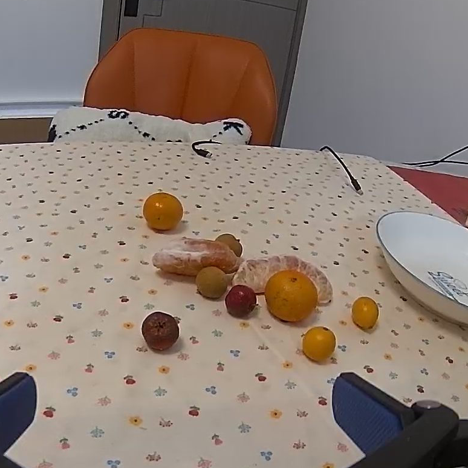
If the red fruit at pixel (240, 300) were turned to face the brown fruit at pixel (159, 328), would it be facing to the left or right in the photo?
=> Left
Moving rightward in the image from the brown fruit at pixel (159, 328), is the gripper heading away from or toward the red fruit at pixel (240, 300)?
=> Toward
